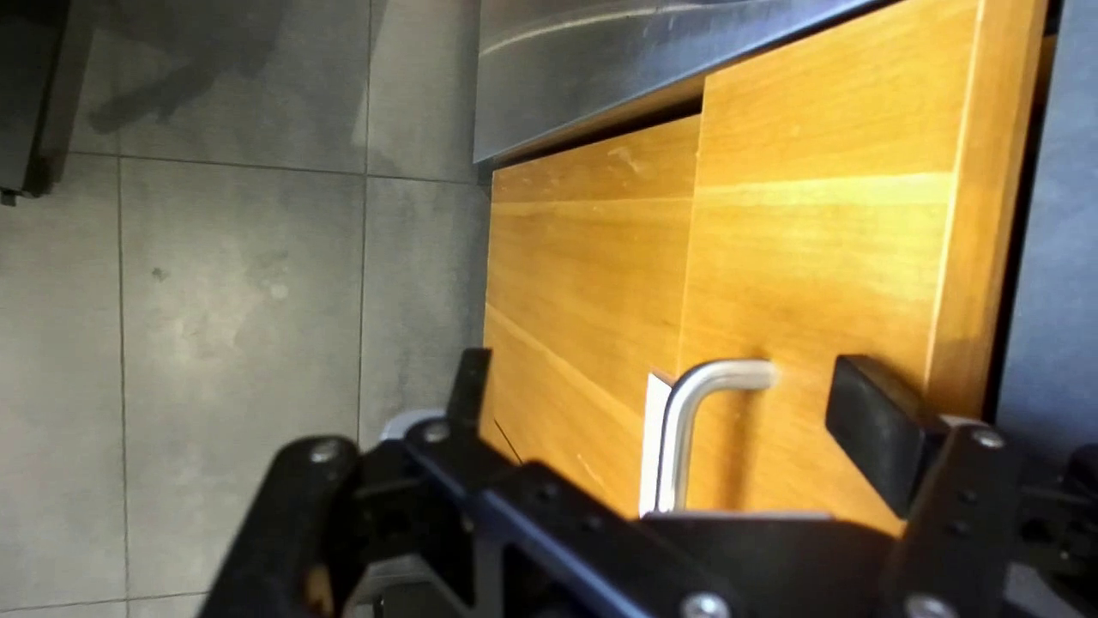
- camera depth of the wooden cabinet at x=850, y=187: 0.168 meters
